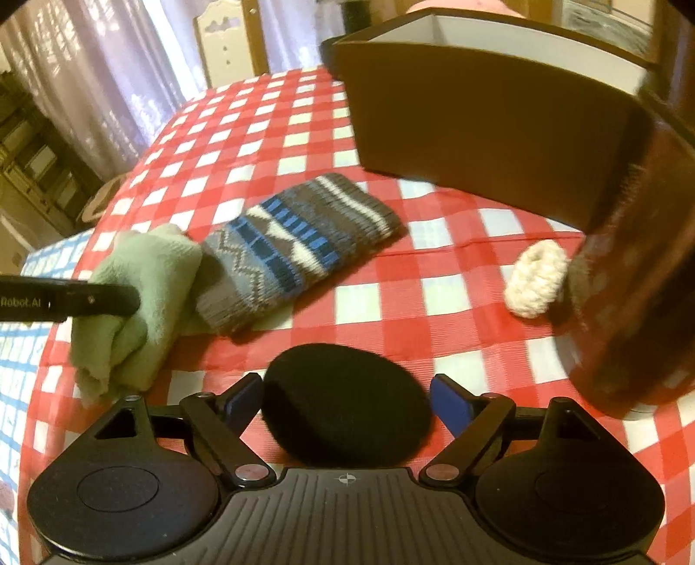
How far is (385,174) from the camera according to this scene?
0.264 m

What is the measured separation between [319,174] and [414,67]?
0.443 feet

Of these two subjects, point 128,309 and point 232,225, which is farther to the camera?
point 232,225

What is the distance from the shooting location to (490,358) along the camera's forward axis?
163 millimetres

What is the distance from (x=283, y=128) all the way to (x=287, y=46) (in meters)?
1.141

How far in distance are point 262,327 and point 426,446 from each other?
11.8cm

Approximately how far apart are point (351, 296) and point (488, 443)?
141 mm

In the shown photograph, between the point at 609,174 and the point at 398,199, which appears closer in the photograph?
the point at 609,174

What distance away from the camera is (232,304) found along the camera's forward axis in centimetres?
18.0

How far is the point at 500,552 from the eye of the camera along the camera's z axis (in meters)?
0.035

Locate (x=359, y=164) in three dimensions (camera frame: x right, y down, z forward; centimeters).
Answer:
(1.2, -11.9, 26.8)

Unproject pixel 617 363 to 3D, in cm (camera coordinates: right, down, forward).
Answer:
(12.4, 2.9, 10.8)

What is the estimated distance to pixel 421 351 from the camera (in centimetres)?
17.5

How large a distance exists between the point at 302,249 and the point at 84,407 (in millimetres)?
207

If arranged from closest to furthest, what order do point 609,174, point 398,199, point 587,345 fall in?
point 587,345 → point 609,174 → point 398,199

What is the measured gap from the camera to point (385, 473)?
0.057 metres

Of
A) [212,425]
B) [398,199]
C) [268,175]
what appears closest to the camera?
[212,425]

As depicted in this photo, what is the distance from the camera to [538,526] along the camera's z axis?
0.037 metres

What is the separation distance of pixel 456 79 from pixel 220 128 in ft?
1.098

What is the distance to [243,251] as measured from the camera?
0.670ft

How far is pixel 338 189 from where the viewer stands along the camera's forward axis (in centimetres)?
23.6

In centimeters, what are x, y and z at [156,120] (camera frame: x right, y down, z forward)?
(-97.1, -92.0, 126.3)

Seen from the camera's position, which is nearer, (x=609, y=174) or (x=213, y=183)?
(x=609, y=174)
